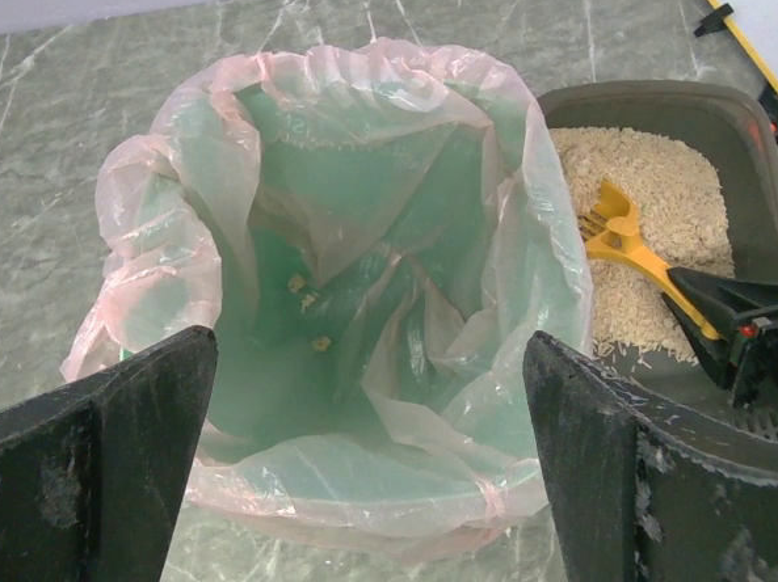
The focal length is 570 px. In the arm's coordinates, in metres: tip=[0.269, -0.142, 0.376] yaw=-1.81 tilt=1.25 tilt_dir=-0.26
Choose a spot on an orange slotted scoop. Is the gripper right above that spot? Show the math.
Orange slotted scoop: at (613, 241)
Going straight down, the gripper lands at: (355, 424)
Offset right in the picture ≈ 0.216 m
Offset up in the picture ≈ 0.161 m
Picture right, in the arm's axes = (cos(yaw), sin(yaw)) = (cos(-1.81), sin(-1.81)) = (-0.237, -0.972)
Picture up, in the arm's axes = (-sin(yaw), cos(yaw)) = (0.972, -0.237)
Move = offset right × picture right + offset up × picture up = 0.216 × (-0.237, -0.972) + 0.161 × (0.972, -0.237) = (0.105, -0.248) m
Target = tip + move = (0.269, -0.142) + (0.105, -0.248) = (0.374, -0.390) m
Distance to move = √(0.105² + (-0.248)²) = 0.269 m
Lined up (within 0.02 m)? 0.269 ≥ 0.02, so no
